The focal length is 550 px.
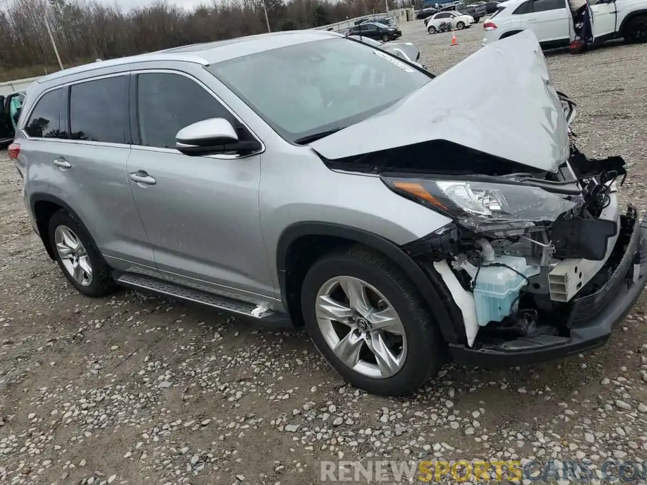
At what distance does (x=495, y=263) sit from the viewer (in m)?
2.42

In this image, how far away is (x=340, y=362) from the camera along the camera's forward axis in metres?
3.05

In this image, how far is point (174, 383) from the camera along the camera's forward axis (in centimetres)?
352

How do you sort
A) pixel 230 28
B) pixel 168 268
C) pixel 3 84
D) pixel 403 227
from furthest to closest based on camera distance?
1. pixel 230 28
2. pixel 3 84
3. pixel 168 268
4. pixel 403 227

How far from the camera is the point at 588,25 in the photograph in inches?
538

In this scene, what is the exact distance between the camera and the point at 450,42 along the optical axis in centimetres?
2682

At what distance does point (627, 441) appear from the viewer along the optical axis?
2.44 m

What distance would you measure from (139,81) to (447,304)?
255 cm

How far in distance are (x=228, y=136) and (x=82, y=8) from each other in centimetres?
7531

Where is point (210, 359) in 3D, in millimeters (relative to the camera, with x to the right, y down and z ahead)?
(-748, 774, 3691)

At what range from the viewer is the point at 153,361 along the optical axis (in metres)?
3.82

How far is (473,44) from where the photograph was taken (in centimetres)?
2325

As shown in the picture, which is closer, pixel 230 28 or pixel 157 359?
pixel 157 359

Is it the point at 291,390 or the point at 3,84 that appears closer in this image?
the point at 291,390

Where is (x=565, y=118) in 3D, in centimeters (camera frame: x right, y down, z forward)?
(133, -68, 302)

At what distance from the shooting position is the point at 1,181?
11.5 m

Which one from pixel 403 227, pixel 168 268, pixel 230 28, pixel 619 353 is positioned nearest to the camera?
pixel 403 227

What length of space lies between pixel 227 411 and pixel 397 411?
969mm

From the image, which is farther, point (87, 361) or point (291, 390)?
point (87, 361)

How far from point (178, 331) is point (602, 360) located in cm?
283

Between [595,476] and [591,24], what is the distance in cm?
1409

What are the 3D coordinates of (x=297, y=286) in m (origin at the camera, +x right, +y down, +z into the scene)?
(-0.14, 0.25, 3.11)

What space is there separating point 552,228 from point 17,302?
479 centimetres
